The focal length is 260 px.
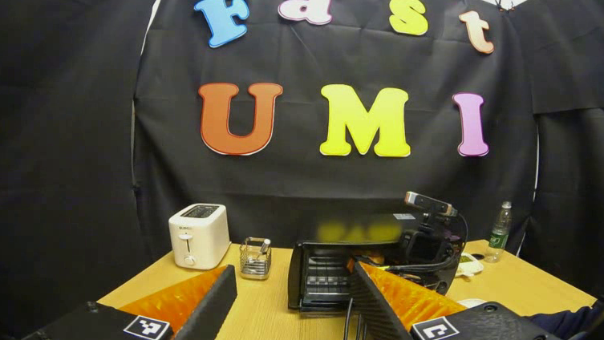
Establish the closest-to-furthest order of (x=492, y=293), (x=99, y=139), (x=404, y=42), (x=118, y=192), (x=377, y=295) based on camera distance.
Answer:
(x=377, y=295)
(x=492, y=293)
(x=99, y=139)
(x=118, y=192)
(x=404, y=42)

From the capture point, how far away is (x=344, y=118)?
0.86 m

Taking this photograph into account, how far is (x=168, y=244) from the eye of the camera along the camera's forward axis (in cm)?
87.9

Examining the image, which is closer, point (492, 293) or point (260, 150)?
point (492, 293)

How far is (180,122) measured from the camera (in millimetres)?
841

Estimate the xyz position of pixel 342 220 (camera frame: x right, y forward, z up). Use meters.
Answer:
(0.090, 0.559, -0.128)

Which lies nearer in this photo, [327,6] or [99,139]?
[99,139]

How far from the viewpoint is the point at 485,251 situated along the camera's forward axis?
0.65 m

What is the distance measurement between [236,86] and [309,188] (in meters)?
0.49

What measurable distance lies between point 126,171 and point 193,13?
0.80 meters

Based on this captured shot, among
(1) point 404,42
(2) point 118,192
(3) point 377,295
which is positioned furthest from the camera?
(1) point 404,42

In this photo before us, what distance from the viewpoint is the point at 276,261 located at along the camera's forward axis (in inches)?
26.66

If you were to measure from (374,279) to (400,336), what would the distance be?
0.185 feet

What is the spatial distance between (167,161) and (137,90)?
340 mm

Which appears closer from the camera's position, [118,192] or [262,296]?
[262,296]

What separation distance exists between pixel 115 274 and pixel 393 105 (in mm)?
1255

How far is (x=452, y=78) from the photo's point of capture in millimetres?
850

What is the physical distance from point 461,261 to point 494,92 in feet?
2.60

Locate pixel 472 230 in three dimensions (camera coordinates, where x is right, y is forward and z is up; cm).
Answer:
(69.6, 85.8, -29.1)

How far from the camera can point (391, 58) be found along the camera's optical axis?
85.2 centimetres

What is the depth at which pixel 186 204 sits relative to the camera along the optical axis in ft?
2.83

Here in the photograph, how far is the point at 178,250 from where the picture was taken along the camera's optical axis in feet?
1.84

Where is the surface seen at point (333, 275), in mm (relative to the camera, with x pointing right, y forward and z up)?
(69, 516, -263)
